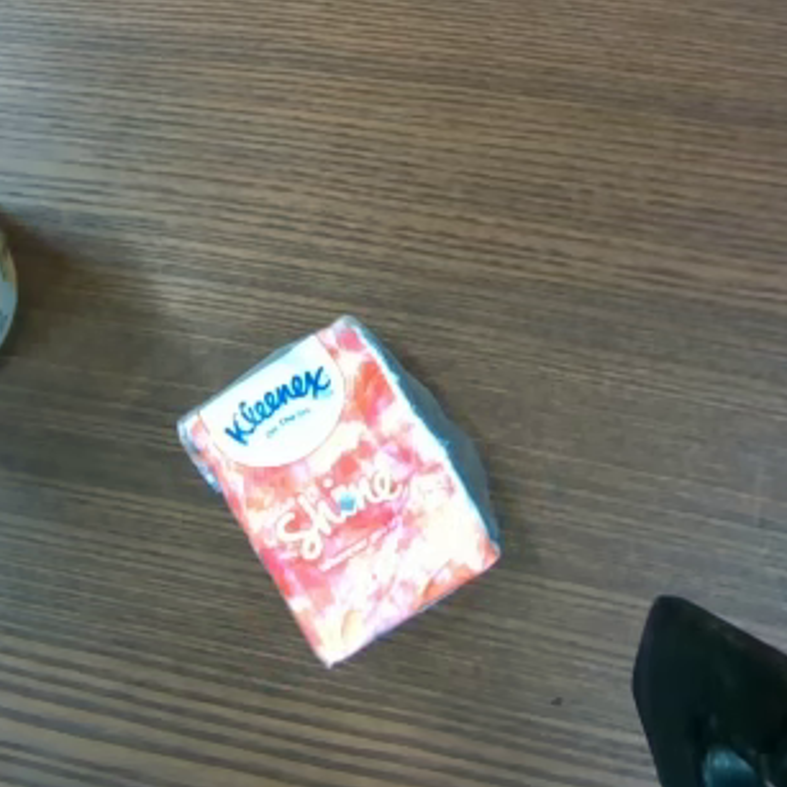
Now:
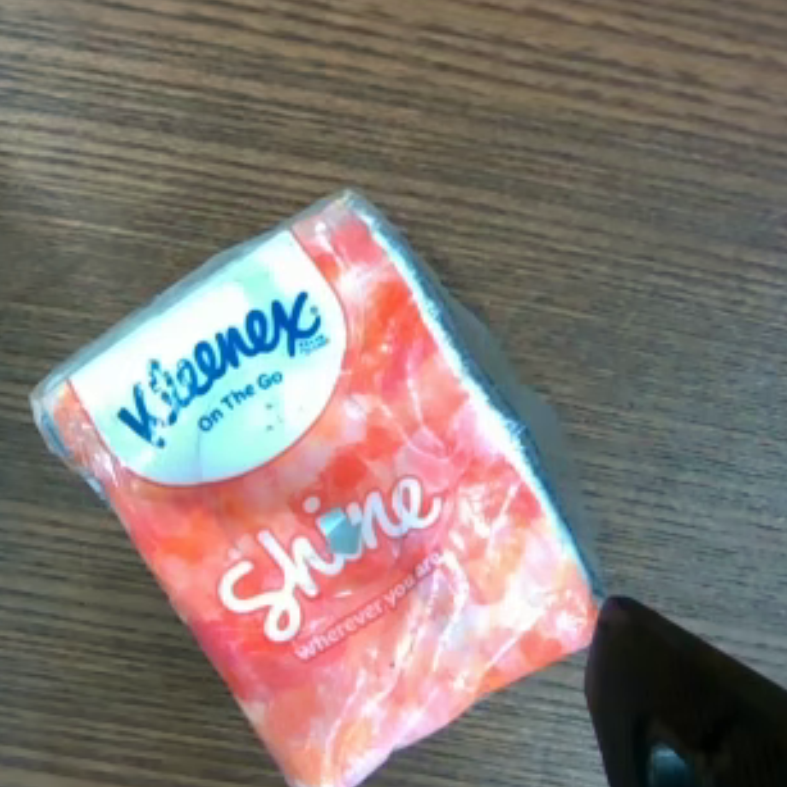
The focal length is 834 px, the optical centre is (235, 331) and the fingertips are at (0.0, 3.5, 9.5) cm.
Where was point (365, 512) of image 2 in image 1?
[358, 489]
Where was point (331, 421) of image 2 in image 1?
[338, 436]
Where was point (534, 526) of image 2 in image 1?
[453, 498]
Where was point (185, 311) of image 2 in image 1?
[259, 377]
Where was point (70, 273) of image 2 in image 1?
[199, 365]
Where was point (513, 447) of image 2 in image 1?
[442, 454]
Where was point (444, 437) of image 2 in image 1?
[402, 447]
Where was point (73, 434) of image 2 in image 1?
[200, 440]
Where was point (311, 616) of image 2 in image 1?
[327, 546]
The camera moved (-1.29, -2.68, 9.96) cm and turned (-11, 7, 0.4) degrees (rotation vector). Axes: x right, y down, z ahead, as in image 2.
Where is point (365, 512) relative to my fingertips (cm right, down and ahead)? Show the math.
Same point in image 1: (358, 489)
Lens distortion: small
Without the rotation = (358, 489) rotated by (11, -7, -0.4) degrees = (254, 326)
Disparity in y = 326 − 512 = -186 px
Pixels from centre = 326 − 331 = -5 px
Depth = (focal length × move down − pixels from centre × move ahead) ÷ disparity = (834 × (-2.68) − (-5) × 9.96) ÷ (-186) = (-2235.12 − (-49.8)) ÷ (-186) = -2185.32 ÷ (-186) = 11.7 cm
Right of the camera = (x − centre x) × depth ÷ focal length = (365 − 235) × 11.7 ÷ 834 = 1.8 cm
Down from the camera = (y − centre y) × depth ÷ focal length = (512 − 331) × 11.7 ÷ 834 = 2.5 cm
From the fingertips = (right, down, depth) − fingertips = (1.8, 2.5, 11.7) − (0.0, 3.5, 9.5) = (1.8, -1.0, 2.2) cm
If I closed now, would that point be between the fingertips? no
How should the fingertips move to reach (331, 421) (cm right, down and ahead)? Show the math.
Same point in image 1: (338, 436)
Lens distortion: small
Without the rotation = (338, 436) rotated by (11, -7, -0.4) degrees = (235, 275)
Disparity in y = 275 − 421 = -146 px
Pixels from centre = 275 − 331 = -56 px
Depth = (focal length × move down − pixels from centre × move ahead) ÷ disparity = (834 × (-2.68) − (-56) × 9.96) ÷ (-146) = (-2235.12 − (-557.76)) ÷ (-146) = -1677.36 ÷ (-146) = 11.5 cm
Right of the camera = (x − centre x) × depth ÷ focal length = (331 − 235) × 11.5 ÷ 834 = 1.3 cm
Down from the camera = (y − centre y) × depth ÷ focal length = (421 − 331) × 11.5 ÷ 834 = 1.2 cm
From the fingertips = (right, down, depth) − fingertips = (1.3, 1.2, 11.5) − (0.0, 3.5, 9.5) = (1.3, -2.3, 2.0) cm
If I closed now, would that point be between the fingertips? no
